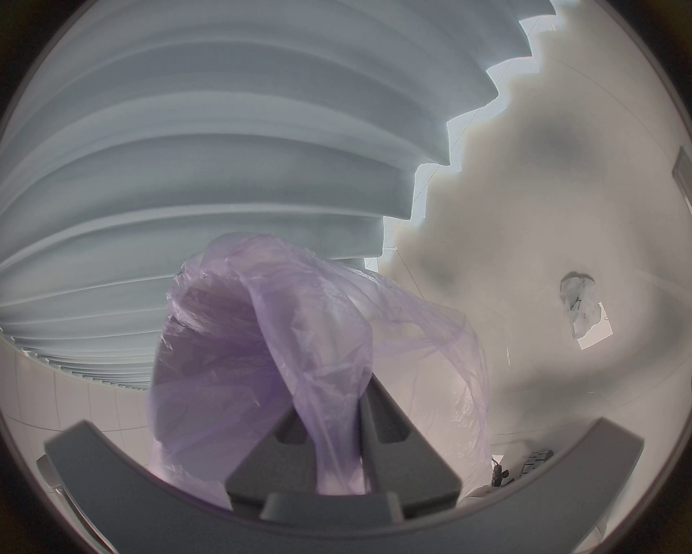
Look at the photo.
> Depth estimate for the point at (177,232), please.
Approximately 37.4 centimeters.
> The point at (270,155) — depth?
Approximately 32.9 centimeters.
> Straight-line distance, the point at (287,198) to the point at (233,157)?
Approximately 14.2 centimeters.
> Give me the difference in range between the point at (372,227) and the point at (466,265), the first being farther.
Approximately 20.8 centimeters.
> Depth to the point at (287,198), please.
Approximately 37.1 centimeters.
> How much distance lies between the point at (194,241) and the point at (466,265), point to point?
Approximately 73.6 centimeters.
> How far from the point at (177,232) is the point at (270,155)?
Approximately 31.2 centimeters.
